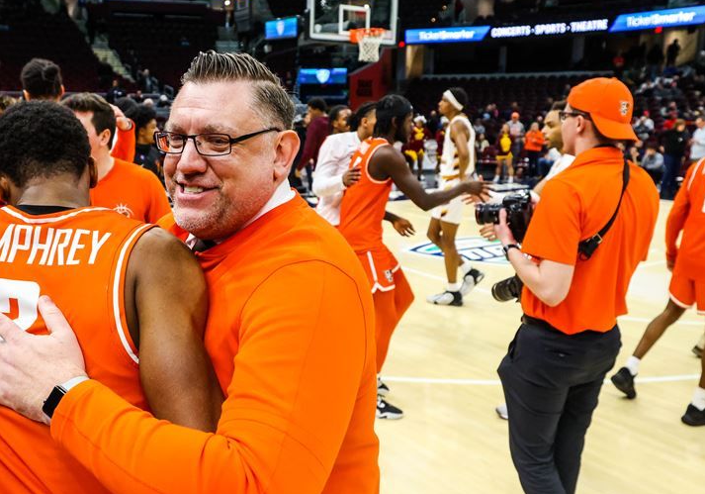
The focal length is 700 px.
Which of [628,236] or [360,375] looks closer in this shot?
[360,375]

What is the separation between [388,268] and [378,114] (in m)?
0.89

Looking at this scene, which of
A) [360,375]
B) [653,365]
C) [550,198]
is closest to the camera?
[360,375]

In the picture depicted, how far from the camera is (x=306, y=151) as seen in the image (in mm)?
9706

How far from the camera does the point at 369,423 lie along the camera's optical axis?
51.3 inches

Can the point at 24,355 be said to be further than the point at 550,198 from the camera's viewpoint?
No

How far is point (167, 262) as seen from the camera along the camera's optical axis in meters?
1.15

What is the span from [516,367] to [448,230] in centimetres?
378

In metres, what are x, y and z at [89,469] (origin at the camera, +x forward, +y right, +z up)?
(0.98, -0.38, -0.32)

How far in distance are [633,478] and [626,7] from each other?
22540 mm

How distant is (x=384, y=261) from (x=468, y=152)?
3.46 m

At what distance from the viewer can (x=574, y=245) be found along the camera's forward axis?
231cm

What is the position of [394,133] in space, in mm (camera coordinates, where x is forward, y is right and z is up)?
(3985, 223, 628)

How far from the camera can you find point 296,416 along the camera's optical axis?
39.0 inches

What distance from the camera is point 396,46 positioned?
27330 mm

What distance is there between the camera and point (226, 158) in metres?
1.21

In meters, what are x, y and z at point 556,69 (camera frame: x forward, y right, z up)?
(27.24, 7.48, 6.52)

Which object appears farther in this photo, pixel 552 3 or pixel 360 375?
pixel 552 3

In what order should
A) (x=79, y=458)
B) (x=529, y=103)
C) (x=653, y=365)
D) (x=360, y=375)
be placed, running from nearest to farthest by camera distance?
(x=79, y=458) → (x=360, y=375) → (x=653, y=365) → (x=529, y=103)

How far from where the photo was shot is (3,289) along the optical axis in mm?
1135

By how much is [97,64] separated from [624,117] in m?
24.8

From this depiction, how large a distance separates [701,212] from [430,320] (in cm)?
248

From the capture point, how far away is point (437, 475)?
3.45 m
